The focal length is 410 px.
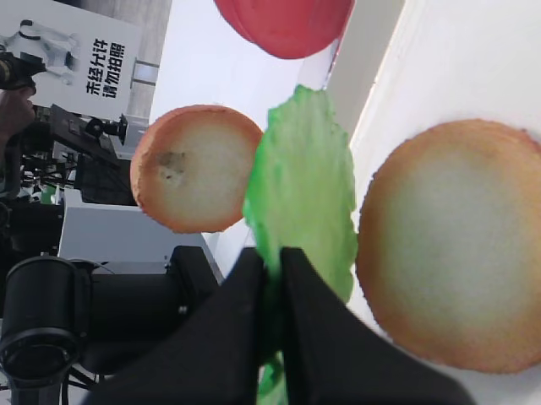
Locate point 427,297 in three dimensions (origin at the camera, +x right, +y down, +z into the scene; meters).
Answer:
(0.059, 0.042, 0.160)

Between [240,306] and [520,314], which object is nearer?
[240,306]

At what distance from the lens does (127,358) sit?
398 mm

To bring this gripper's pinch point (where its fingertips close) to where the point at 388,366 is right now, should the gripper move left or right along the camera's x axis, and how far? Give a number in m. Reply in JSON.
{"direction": "right", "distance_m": 0.018}

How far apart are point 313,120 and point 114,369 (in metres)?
0.36

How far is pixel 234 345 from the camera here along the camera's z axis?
0.228ft

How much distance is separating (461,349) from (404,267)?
35 millimetres

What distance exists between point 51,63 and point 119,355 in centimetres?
261.2

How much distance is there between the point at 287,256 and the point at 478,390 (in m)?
0.11

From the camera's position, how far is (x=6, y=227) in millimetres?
826

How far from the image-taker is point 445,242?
155 mm

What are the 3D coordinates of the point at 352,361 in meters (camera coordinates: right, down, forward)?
(0.012, 0.027, 0.064)

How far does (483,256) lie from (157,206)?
197mm

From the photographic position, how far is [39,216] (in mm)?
850

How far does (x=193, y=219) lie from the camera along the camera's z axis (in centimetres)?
28.8

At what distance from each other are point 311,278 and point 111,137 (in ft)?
3.95

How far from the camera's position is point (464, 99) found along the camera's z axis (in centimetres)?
18.4

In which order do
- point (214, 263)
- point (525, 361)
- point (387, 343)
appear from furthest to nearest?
1. point (214, 263)
2. point (525, 361)
3. point (387, 343)

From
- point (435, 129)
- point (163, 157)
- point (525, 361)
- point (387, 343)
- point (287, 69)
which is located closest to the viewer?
point (387, 343)

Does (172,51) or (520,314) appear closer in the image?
(520,314)

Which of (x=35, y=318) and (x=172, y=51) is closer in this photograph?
(x=35, y=318)

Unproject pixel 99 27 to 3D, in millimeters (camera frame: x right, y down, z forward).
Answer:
(-1064, -994, 2550)

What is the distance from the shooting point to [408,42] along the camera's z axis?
0.696ft

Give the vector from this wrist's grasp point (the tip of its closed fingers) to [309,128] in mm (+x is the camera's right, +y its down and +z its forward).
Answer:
(13, -46, 19)

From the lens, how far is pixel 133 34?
103.84 inches

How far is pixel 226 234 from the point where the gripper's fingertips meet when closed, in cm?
26.5

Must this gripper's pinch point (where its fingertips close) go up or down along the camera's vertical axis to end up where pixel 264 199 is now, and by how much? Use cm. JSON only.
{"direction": "up", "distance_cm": 2.2}
